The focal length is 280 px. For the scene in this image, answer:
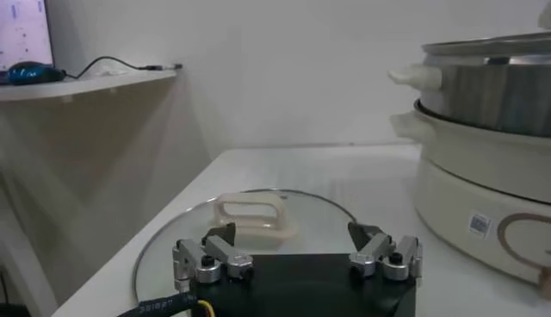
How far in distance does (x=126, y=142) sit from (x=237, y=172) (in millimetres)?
405

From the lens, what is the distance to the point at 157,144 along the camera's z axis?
0.773m

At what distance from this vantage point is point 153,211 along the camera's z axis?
0.855 m

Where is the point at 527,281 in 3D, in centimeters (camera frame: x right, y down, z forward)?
(22.4, 10.8, 25.2)

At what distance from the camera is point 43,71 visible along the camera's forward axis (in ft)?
1.619

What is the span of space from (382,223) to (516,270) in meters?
0.146

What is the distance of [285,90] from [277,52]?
0.086 metres

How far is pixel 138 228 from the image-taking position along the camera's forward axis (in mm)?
889

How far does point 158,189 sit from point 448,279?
0.753 m

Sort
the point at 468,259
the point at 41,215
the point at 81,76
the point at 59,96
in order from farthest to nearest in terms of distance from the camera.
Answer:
the point at 41,215 → the point at 81,76 → the point at 59,96 → the point at 468,259

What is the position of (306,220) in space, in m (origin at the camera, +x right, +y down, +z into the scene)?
(0.040, 0.083, 0.394)

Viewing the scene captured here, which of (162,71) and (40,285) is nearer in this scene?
(162,71)

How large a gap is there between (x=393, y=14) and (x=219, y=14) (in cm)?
37.5

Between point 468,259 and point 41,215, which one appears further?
point 41,215

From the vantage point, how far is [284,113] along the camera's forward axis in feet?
2.252

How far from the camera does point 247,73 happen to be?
2.193ft

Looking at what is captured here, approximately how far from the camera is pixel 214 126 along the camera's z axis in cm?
72.9

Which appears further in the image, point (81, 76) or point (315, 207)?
point (81, 76)

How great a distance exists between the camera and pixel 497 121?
23.6 cm

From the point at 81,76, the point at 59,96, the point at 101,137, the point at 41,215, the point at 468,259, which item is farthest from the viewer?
the point at 41,215

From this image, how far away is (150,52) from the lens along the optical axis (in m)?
0.693

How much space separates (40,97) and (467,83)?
532mm

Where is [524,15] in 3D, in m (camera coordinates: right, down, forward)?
(0.458, -0.271, 0.522)
